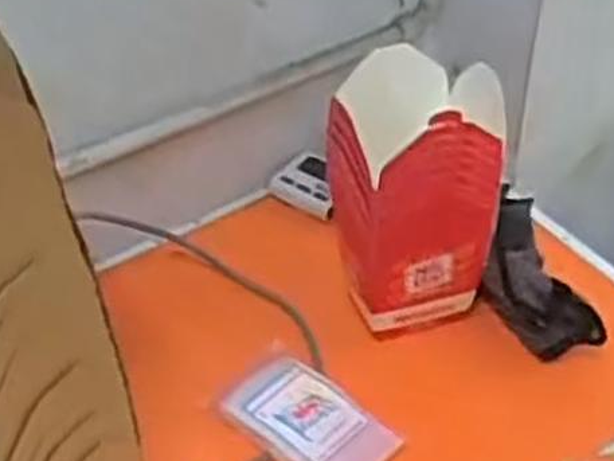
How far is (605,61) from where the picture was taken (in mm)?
1081

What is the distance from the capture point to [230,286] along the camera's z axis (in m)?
0.964

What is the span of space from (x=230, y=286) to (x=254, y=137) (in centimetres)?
14.3

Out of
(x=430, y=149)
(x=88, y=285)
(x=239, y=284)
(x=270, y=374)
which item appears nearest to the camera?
(x=88, y=285)

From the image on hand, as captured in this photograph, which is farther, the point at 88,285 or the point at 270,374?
the point at 270,374

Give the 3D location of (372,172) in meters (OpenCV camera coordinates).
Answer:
(0.048, -0.042, 0.797)

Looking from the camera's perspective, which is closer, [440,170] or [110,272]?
[440,170]

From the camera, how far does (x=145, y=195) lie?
0.973 m

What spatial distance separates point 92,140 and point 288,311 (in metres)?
0.229

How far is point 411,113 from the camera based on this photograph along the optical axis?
78.8 cm

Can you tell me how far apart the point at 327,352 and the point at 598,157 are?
0.404 metres

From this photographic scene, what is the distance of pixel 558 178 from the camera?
1.164 metres

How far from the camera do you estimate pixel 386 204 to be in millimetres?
825

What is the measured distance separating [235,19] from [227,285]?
0.761 ft

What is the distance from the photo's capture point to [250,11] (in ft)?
3.005

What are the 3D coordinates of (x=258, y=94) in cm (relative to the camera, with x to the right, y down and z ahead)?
(-4.4, -12.2, 97.7)

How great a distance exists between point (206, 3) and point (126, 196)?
180 mm

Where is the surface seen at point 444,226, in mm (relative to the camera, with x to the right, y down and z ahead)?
(106, -3, 850)

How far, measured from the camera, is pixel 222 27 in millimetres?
918

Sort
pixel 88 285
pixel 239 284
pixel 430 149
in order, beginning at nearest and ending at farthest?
pixel 88 285 < pixel 430 149 < pixel 239 284

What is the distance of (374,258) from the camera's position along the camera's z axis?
34.18 inches

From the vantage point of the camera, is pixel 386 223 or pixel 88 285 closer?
pixel 88 285

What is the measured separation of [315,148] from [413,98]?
0.813ft
